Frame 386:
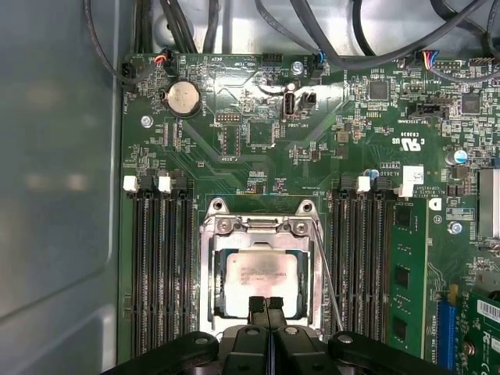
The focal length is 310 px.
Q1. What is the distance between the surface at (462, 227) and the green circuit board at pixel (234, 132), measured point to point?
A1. It comes to 155 millimetres.

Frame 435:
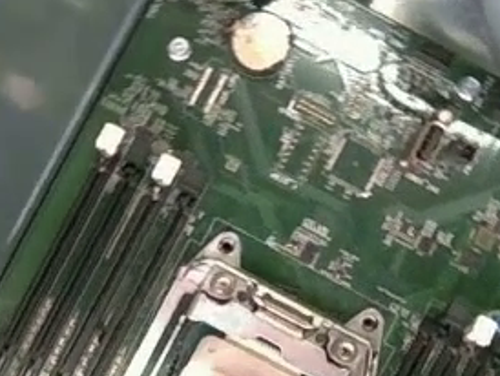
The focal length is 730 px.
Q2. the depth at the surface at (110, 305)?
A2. I'd estimate 243 millimetres.

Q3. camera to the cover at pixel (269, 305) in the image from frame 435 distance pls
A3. Roughly 241 millimetres.

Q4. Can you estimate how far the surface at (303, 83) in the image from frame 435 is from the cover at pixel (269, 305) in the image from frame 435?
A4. Close to 77 millimetres.

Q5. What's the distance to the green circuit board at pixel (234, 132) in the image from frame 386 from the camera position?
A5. I'd estimate 195 millimetres.

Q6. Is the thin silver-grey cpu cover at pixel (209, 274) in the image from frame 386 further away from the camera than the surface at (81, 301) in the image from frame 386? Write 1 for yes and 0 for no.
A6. 1

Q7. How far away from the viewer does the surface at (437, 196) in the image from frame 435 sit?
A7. About 254 millimetres.

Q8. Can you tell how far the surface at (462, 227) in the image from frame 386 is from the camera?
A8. Maybe 192 millimetres.

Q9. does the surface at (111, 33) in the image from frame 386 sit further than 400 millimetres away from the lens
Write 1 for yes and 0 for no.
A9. 0

